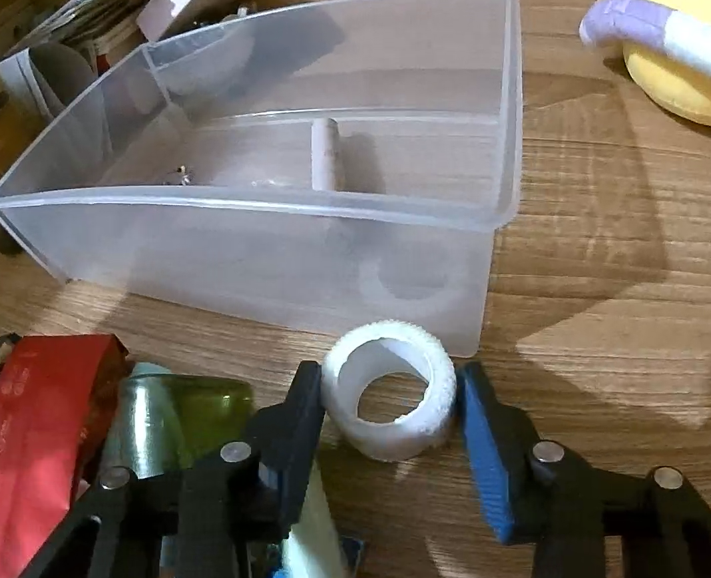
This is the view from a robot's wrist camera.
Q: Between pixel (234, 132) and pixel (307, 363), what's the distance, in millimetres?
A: Somewhere around 204 millimetres.
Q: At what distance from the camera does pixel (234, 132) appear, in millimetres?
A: About 262 millimetres from the camera.
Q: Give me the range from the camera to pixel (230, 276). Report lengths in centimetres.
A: Depth: 13.7 centimetres.
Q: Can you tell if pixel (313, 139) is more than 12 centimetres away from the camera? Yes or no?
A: Yes.
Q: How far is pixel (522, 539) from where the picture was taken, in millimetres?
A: 61 millimetres or so.
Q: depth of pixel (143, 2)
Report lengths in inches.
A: Its depth is about 9.7 inches.
